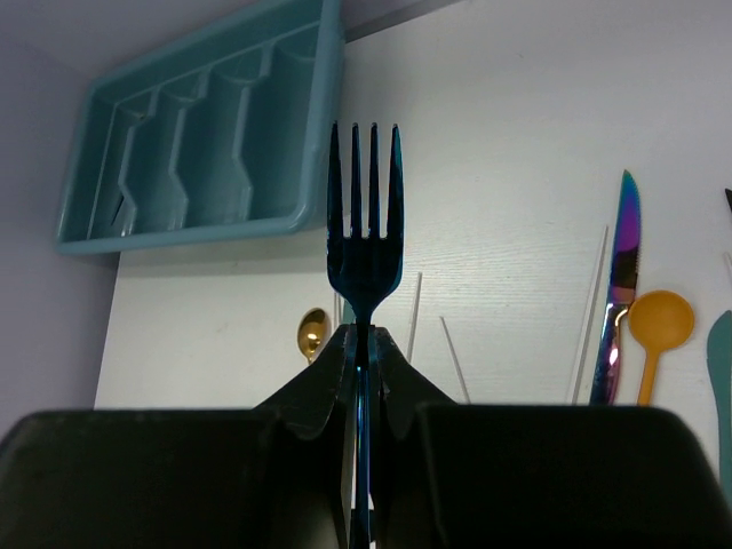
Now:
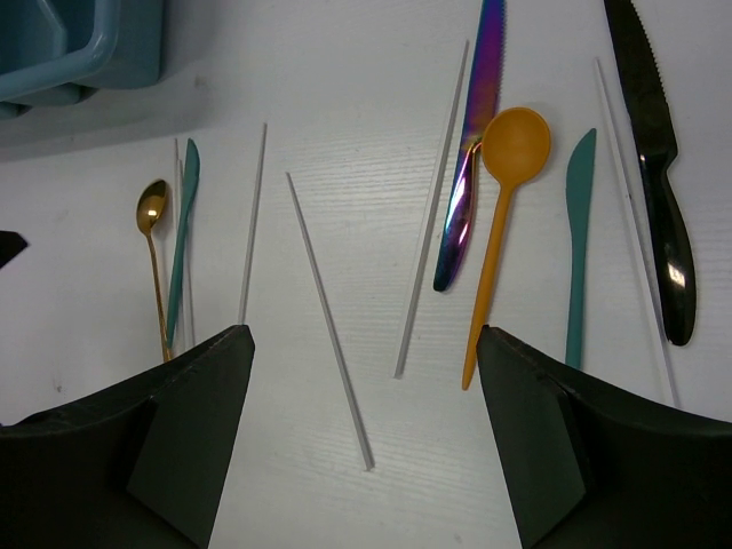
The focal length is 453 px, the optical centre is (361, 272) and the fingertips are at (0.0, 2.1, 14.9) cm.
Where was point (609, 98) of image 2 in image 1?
out of view
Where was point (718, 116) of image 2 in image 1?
out of view
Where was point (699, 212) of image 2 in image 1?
out of view
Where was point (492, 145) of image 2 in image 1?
[641, 318]
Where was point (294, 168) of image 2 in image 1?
[447, 314]
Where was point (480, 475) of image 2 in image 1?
out of view
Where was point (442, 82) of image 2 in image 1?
[585, 258]
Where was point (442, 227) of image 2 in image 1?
[590, 379]
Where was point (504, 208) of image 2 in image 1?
[652, 371]
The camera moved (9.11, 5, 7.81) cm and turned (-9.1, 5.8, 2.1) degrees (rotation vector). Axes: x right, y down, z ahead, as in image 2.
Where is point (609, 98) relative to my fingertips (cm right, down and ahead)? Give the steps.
Same point in image 1: out of view, so can't triangulate
Estimated depth ≈ 25.9 cm
Right of the camera ≈ 14.3 cm
Down from the camera ≈ -10.1 cm
From the fingertips = (right, down, depth) − fingertips = (14.3, -10.1, 25.9) − (0.0, 2.1, 14.9) = (14.3, -12.2, 11.0) cm
Would the fingertips close on that exact spot? no
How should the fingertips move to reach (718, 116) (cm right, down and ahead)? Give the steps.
Same point in image 1: out of view, so can't triangulate
Estimated depth ≈ 23.5 cm
Right of the camera ≈ 18.8 cm
Down from the camera ≈ -8.3 cm
From the fingertips = (right, down, depth) − fingertips = (18.8, -8.3, 23.5) − (0.0, 2.1, 14.9) = (18.8, -10.4, 8.6) cm
Would the fingertips close on that exact spot? no
